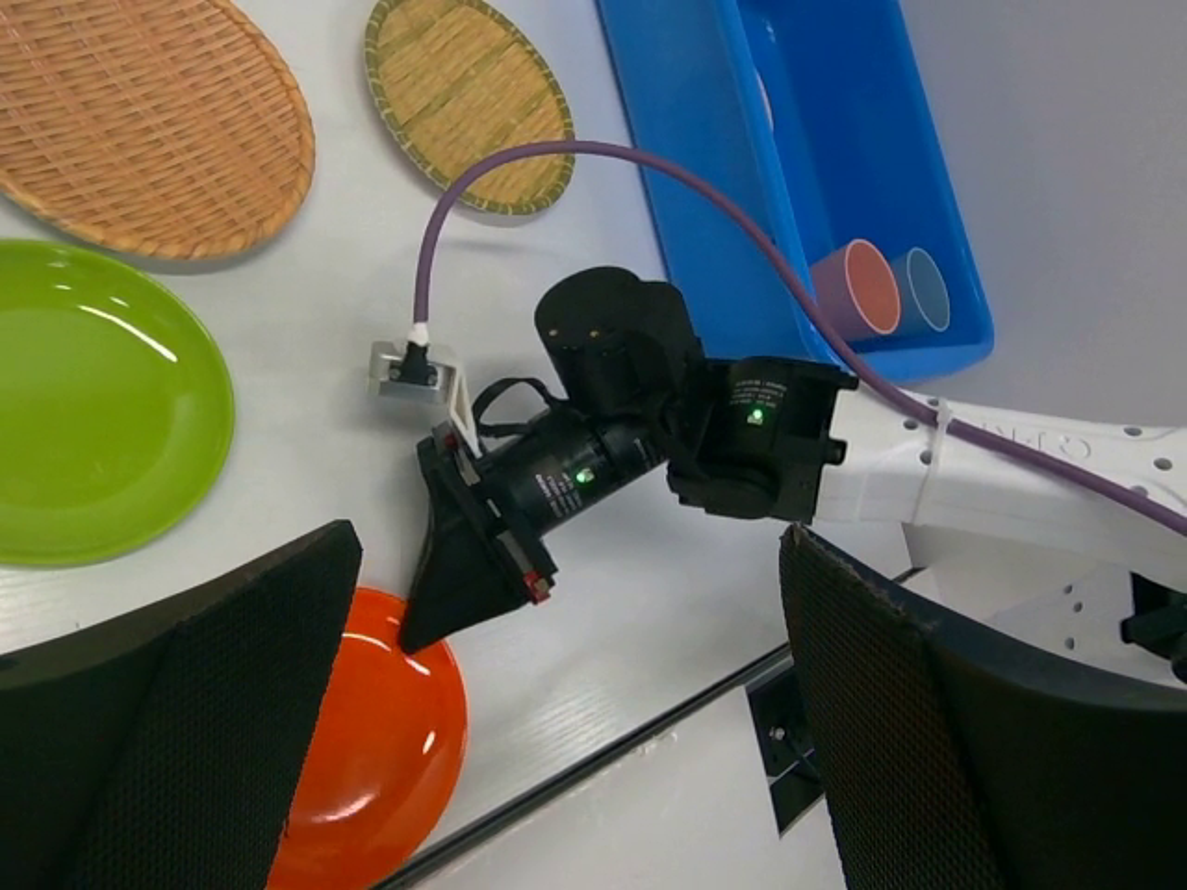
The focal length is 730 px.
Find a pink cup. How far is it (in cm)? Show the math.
Location: (855, 282)
Endpoints: (843, 247), (871, 338)
Apparent size = √((871 − 843)² + (338 − 247)²) = 95 px
Actual size ≈ 8.0 cm
Depth = focal length × actual size ÷ apparent size = 730 × 8.0 ÷ 95 = 61.5 cm
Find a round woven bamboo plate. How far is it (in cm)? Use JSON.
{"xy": [464, 91], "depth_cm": 53.7}
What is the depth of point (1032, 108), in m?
0.72
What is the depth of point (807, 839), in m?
0.62
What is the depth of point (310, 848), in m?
0.37
